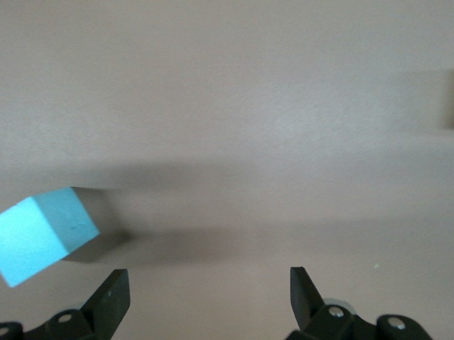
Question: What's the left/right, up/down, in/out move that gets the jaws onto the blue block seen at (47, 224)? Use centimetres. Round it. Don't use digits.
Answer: left by fourteen centimetres; up by one centimetre; forward by seven centimetres

